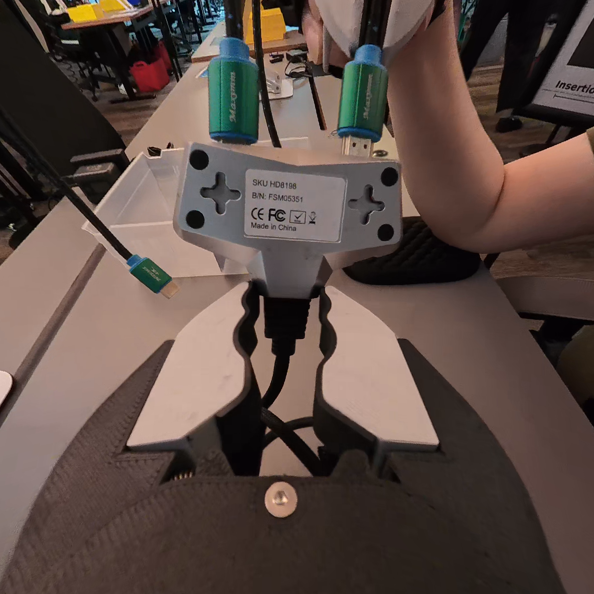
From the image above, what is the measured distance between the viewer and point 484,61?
3.344 meters

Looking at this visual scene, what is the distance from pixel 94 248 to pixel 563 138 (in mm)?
2870

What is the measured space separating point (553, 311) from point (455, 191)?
1.013 ft

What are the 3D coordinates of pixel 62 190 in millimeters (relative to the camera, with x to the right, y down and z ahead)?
(-161, -72, 190)

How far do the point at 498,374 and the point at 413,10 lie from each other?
30.2 centimetres

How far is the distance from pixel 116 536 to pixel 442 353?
322mm

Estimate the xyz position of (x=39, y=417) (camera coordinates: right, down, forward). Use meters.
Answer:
(-0.273, 0.129, 0.281)

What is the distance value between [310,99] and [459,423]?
116.0 cm

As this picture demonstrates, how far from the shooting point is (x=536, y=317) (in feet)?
1.530

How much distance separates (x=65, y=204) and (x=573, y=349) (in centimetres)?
91.8

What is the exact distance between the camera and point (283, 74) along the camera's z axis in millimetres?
1202

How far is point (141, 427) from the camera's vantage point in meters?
0.064

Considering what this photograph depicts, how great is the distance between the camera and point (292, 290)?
0.405ft

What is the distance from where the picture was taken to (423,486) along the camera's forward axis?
0.054 meters

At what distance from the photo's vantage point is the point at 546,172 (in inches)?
12.10

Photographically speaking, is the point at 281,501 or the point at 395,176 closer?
the point at 281,501

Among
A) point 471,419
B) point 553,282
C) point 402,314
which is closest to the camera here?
point 471,419

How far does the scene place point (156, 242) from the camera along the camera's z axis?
0.347 m

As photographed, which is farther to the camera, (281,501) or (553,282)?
(553,282)

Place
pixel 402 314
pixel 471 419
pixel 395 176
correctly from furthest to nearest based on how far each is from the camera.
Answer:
pixel 402 314
pixel 395 176
pixel 471 419

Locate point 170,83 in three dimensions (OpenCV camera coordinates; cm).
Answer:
(-172.9, -288.9, 384.7)

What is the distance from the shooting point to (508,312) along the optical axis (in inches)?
13.11

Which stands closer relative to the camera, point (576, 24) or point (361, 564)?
point (361, 564)
